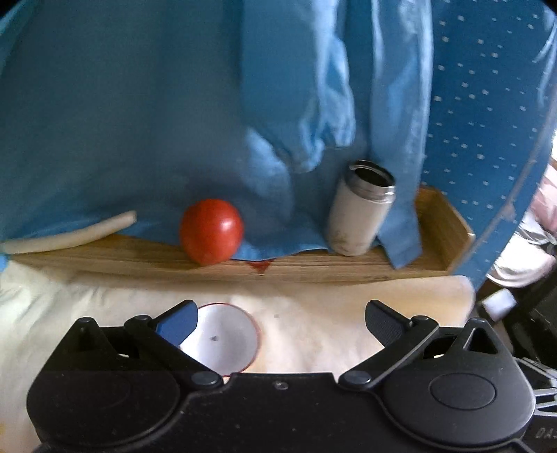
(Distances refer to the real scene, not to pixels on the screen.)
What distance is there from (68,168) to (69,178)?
0.53 inches

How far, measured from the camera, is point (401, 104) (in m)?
0.227

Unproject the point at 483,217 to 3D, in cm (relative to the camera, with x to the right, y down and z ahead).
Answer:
(36.1, -3.6, 36.1)

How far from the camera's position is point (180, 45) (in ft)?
0.526

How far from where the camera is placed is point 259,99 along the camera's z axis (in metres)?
0.140

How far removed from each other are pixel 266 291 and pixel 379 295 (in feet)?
0.495

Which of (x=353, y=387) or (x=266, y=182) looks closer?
(x=353, y=387)

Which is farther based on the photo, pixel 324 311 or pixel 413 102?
pixel 324 311

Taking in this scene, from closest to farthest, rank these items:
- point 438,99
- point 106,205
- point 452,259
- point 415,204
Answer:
point 438,99
point 106,205
point 452,259
point 415,204

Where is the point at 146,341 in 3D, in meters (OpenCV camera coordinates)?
(-0.046, 0.035, 0.075)

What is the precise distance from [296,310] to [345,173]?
0.185 meters

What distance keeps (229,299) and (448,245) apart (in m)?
0.325

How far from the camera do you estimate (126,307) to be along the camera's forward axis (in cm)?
29.1

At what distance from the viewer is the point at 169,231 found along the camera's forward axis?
304 mm

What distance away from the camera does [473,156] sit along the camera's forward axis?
307mm

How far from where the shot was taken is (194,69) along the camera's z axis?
0.173m

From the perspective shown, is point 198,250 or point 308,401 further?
point 198,250

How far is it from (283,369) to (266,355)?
2.7cm

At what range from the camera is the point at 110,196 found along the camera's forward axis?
0.277m

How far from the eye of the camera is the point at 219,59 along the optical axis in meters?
0.164

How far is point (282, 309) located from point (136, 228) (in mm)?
221

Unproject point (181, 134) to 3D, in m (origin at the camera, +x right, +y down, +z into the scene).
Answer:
(-0.097, -0.100, 0.224)

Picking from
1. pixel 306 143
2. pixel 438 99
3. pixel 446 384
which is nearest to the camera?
pixel 446 384
